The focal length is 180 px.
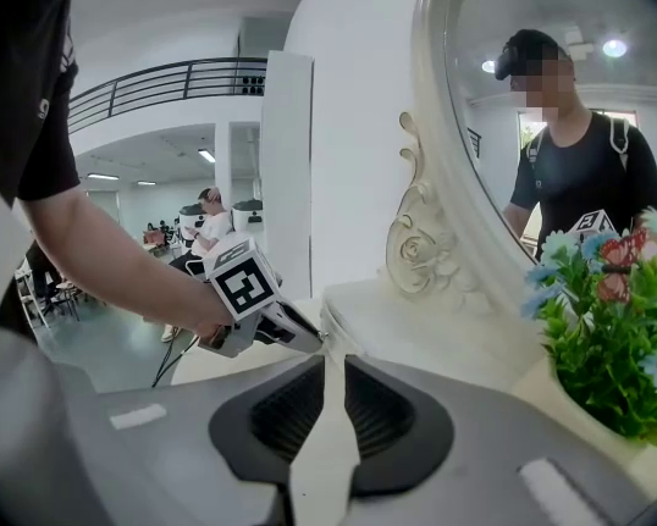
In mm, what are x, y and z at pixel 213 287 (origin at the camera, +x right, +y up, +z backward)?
(-144, -30, -209)

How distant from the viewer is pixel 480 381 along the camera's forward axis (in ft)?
0.473

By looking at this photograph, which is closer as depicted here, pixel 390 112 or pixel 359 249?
pixel 390 112

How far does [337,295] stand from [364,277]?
0.201 meters

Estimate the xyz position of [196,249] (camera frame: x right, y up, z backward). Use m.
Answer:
(-1.290, 0.133, -1.586)

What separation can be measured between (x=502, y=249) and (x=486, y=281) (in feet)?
0.141

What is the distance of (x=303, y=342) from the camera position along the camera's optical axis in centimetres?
25.3

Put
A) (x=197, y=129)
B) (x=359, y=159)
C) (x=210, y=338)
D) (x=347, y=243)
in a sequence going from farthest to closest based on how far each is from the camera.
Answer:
(x=197, y=129) > (x=347, y=243) > (x=359, y=159) > (x=210, y=338)

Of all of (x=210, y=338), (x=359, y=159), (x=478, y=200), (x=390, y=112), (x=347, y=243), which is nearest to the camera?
(x=478, y=200)

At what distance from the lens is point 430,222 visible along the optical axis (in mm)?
253

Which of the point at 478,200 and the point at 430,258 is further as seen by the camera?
the point at 430,258

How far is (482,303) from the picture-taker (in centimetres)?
18.3

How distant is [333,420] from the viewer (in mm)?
197

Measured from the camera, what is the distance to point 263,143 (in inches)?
32.74

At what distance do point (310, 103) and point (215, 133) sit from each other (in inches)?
99.89

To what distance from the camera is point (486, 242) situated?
164mm

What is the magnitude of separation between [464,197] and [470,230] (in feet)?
0.133

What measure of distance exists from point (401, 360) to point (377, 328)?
0.201 ft

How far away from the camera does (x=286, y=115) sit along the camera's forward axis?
2.688ft

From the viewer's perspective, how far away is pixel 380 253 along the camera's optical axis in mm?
429

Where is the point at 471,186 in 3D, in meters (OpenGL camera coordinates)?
(0.174, 0.095, -0.181)

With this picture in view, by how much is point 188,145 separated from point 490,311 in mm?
4726

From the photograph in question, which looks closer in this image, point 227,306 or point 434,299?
point 227,306
